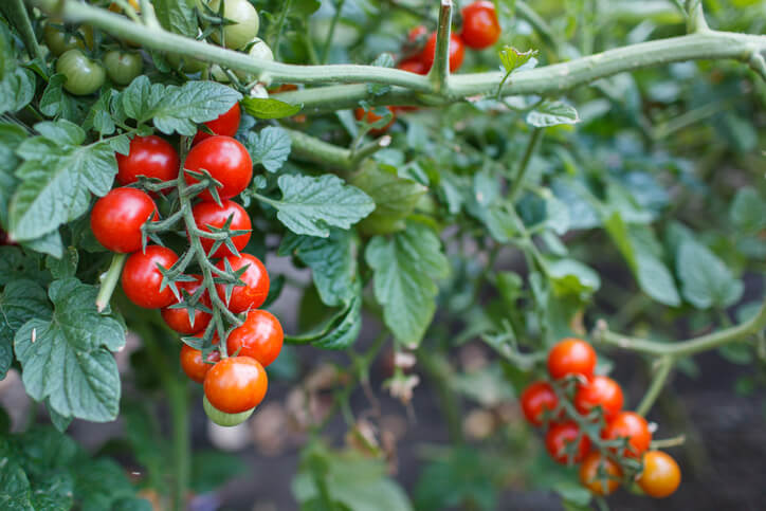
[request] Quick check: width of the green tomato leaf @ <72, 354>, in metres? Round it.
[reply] 0.04 metres
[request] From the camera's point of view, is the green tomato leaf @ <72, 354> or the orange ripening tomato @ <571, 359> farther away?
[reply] the orange ripening tomato
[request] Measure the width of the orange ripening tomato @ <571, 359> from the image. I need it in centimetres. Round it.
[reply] 3 centimetres
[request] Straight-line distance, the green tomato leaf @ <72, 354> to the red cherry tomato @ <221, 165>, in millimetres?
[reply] 96 millimetres
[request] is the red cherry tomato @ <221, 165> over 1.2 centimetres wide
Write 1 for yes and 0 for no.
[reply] 1
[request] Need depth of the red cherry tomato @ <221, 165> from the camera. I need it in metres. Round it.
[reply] 0.27 metres
